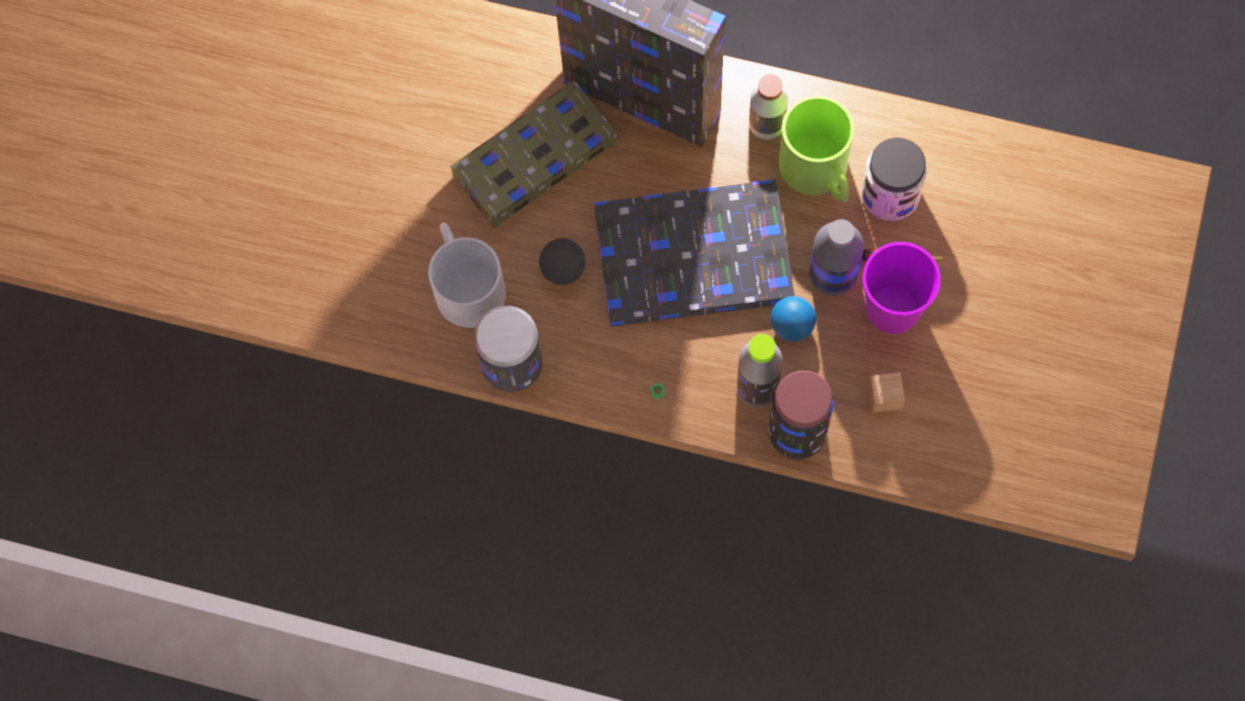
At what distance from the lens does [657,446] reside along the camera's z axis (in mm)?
3314

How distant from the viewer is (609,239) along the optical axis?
2713 mm

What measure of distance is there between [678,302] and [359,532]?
0.819 metres

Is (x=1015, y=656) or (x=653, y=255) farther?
(x=1015, y=656)

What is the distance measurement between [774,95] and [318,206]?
579mm

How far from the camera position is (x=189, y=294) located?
272.9cm

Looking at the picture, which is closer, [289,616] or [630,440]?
[289,616]

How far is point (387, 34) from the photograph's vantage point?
2830mm

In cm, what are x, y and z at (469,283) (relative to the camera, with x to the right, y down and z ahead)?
(-18.6, -8.1, 272.0)

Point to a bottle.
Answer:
[835,258]

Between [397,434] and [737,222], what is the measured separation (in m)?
0.825

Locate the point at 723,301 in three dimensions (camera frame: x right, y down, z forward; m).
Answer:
(0.121, -0.059, 2.685)

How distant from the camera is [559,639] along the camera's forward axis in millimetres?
3229

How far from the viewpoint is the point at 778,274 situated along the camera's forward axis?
2.694m

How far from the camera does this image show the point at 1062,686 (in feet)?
10.466

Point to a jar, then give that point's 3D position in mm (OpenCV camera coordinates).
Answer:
[894, 179], at (321, -202, 2642)

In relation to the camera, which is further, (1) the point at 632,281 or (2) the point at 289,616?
(1) the point at 632,281

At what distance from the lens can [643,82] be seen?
2.674 m

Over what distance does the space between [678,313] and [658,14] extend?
1.209 ft
